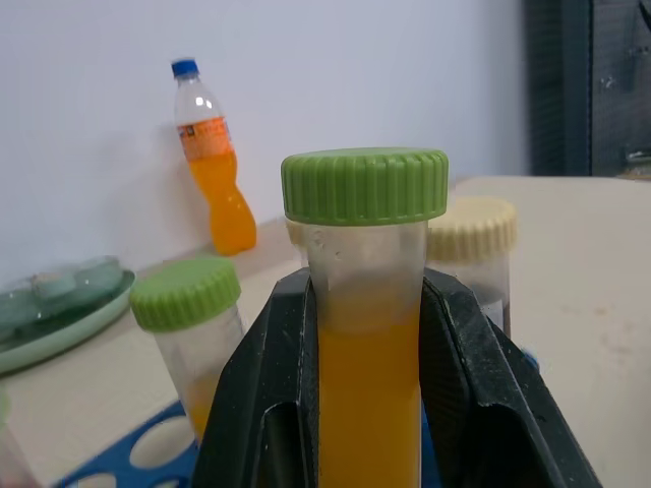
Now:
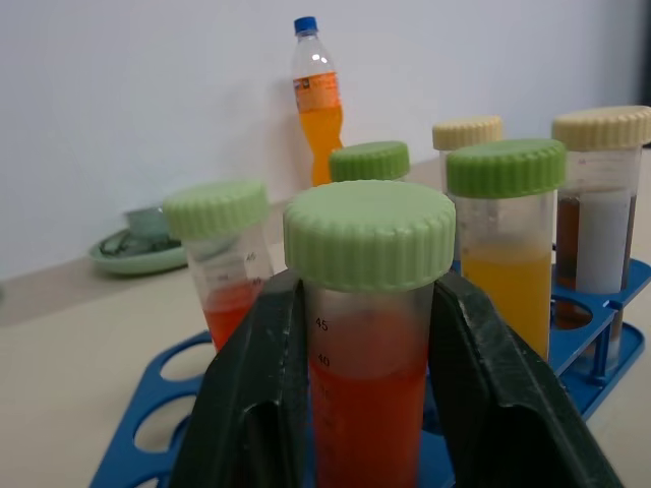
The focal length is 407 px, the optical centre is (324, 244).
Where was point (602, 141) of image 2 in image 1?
[465, 249]
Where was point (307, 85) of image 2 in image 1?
[192, 133]
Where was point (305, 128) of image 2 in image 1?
[196, 178]
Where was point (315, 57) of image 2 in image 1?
[199, 101]
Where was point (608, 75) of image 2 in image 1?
[497, 100]
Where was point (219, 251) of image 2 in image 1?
moved
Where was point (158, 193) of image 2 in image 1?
[27, 264]
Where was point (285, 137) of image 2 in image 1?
[178, 186]
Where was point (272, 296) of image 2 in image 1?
on the gripper
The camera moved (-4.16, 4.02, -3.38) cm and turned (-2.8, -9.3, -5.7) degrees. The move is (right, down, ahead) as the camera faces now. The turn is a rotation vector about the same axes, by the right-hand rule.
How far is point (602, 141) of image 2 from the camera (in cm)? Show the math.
Match in image 1: (465, 249)
Lens distortion: small
Corrected for the turn = (465, 249) rotated by (2.8, 9.3, 5.7) degrees = (544, 247)
Parallax in y = 247 − 141 = 106 px
Pixels from centre = 247 − 244 = 3 px
Depth = (focal length × move down − pixels from centre × move ahead) / parallax = (407 × 4.02 − 3 × (-3.38)) / 106 = (1636.14 − (-10.14)) / 106 = 1646.28 / 106 = 15.5 cm
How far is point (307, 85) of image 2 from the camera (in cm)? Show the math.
Match in image 1: (192, 133)
Lens distortion: small
Corrected for the turn = (192, 133) rotated by (2.8, 9.3, 5.7) degrees = (273, 107)
Parallax in x = 273 − 307 = -34 px
Pixels from centre = 273 − 324 = -51 px
Depth = (focal length × move right − pixels from centre × move ahead) / parallax = (407 × (-4.16) − (-51) × (-3.38)) / (-34) = (-1693.12 − 172.38) / (-34) = -1865.5 / (-34) = 54.9 cm
